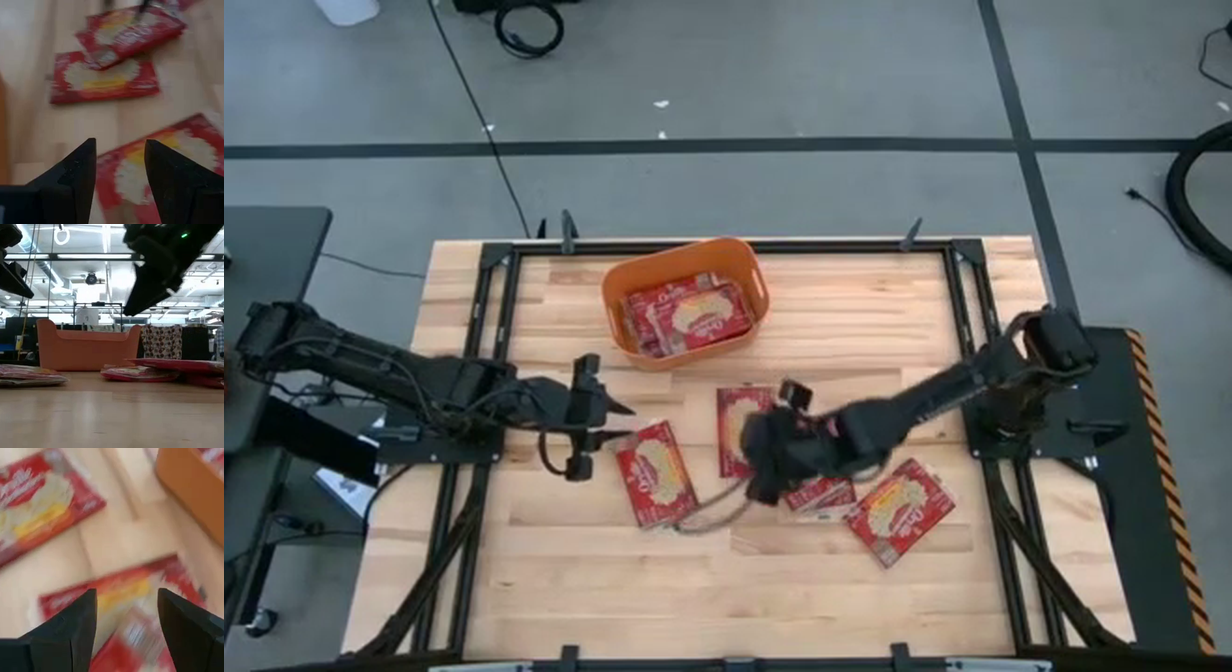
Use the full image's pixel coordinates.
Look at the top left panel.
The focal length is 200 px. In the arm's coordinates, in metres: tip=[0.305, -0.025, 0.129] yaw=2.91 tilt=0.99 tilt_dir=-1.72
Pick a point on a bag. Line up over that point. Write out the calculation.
Bag: at (205, 153)
Going straight down, the gripper lands at: (129, 201)
Offset right in the picture ≈ 0.084 m
Offset up in the picture ≈ 0.045 m
Picture right, in the arm's axes = (cos(yaw), sin(yaw)) = (cos(2.91), sin(2.91)) = (-0.973, 0.230)
Picture up, in the arm's axes = (-sin(yaw), cos(yaw)) = (-0.230, -0.973)
Move = offset right * picture right + offset up * picture up = 0.084 * (-0.973, 0.230) + 0.045 * (-0.230, -0.973) = (-0.092, -0.024) m
Target = tip + move = (0.305, -0.025) + (-0.092, -0.024) = (0.213, -0.049) m
Length of the move = sqrt((-0.092)^2 + (-0.024)^2) = 0.095 m
Lined up already (within 0.02 m)? 0.095 >= 0.02, so no
